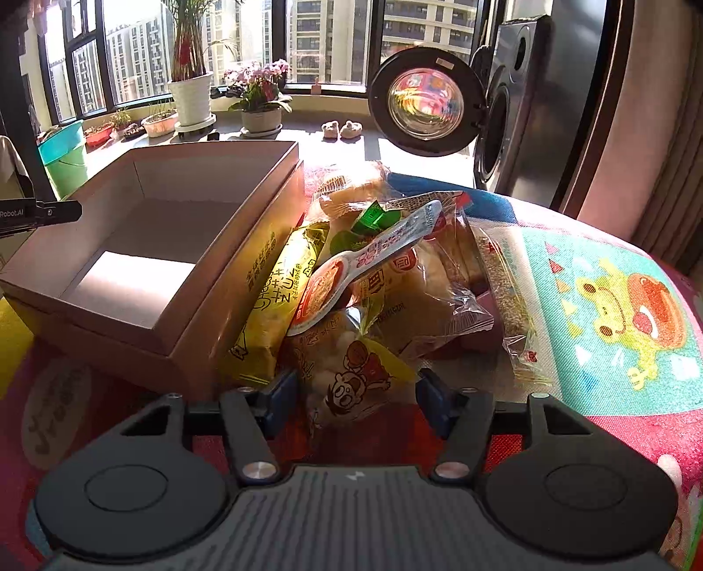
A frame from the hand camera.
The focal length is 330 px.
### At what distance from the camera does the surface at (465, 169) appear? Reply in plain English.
Roughly 1.604 meters from the viewpoint.

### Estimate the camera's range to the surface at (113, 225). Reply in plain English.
0.258 meters, roughly.

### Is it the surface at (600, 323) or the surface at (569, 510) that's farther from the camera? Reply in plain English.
I'd go with the surface at (600, 323).

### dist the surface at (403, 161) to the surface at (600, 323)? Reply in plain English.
Roughly 1.590 meters in a straight line.

